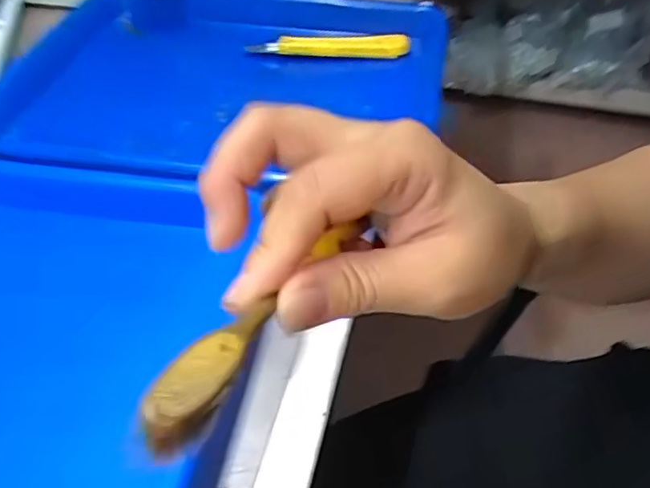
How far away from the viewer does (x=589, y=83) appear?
4.678 feet

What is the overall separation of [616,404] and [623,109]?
1339mm

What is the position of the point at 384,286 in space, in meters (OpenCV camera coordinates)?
(0.018, 0.013, 0.169)

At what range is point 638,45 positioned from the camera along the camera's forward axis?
1352 mm

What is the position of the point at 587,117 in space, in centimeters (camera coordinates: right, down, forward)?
(70.7, -34.1, 145.8)

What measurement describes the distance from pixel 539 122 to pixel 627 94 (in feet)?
0.783

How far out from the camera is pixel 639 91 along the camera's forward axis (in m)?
1.416

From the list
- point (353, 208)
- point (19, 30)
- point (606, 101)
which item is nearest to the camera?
point (353, 208)

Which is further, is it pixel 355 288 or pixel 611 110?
pixel 611 110

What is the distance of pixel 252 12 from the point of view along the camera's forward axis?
1.660 feet

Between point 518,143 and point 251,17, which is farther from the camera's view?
point 518,143

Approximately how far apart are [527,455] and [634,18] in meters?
1.340

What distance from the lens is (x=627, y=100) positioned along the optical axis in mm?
1430

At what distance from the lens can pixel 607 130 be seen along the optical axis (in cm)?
144.0

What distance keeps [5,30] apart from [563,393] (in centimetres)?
54.1

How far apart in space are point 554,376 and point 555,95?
1.289 metres

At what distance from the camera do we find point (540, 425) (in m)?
0.355

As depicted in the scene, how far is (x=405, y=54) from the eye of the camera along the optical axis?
1.545ft

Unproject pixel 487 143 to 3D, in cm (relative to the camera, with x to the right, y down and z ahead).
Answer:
(43.1, -26.7, 144.5)

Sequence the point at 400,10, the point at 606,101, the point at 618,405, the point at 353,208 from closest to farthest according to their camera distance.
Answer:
the point at 353,208 → the point at 618,405 → the point at 400,10 → the point at 606,101

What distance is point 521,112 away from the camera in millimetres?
1460

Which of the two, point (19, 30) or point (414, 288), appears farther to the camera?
point (19, 30)

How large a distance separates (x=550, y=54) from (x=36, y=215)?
4.699 ft
